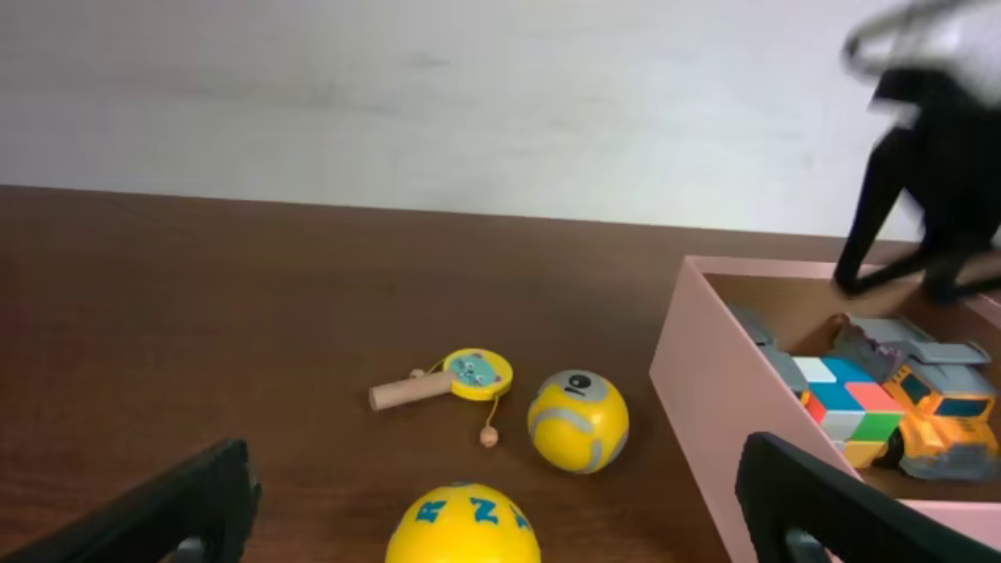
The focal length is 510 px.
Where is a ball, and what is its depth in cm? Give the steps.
Pixel: (579, 415)
Opposite edges: (536, 398), (622, 446)
Size in pixels = √((622 − 536)² + (446 − 398)²) = 98 px
True size ≈ 5.3 cm
Depth = focal length × true size / size in pixels = 510 × 5.3 / 98 = 27.6 cm
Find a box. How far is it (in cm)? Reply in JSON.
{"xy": [728, 399], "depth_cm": 27.2}
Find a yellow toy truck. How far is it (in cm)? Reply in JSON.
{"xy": [943, 444], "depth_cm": 28.2}
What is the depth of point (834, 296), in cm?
35.1
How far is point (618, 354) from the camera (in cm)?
40.4
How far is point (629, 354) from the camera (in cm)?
40.5
